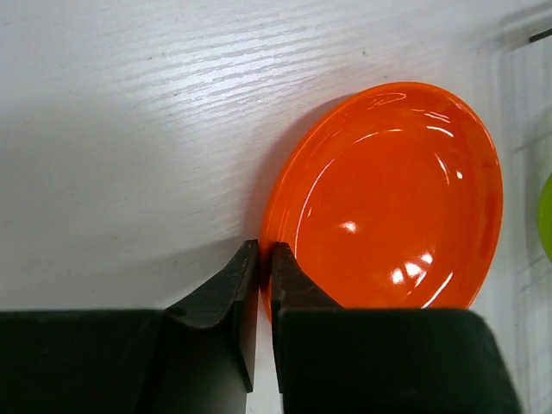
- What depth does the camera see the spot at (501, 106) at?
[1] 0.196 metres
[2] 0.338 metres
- 1
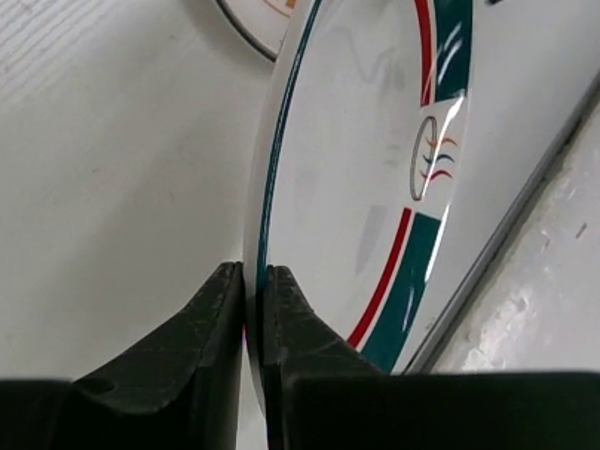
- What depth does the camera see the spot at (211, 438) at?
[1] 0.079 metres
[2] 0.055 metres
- 1
